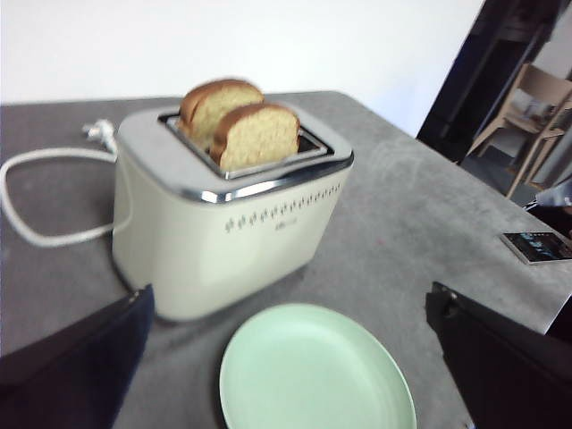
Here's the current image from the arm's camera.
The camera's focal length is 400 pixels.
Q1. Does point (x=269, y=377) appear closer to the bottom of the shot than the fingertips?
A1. yes

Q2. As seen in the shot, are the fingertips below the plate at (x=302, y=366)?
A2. no

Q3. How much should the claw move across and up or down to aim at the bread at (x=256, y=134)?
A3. left: 35 millimeters, up: 7 millimeters

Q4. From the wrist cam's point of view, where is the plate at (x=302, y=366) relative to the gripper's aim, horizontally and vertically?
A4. right: 10 millimeters, down: 231 millimeters

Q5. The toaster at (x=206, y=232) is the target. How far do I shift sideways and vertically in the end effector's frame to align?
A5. left: 76 millimeters, down: 68 millimeters

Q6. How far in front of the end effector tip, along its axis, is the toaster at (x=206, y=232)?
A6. 213 millimeters

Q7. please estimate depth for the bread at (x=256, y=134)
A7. 393 millimeters

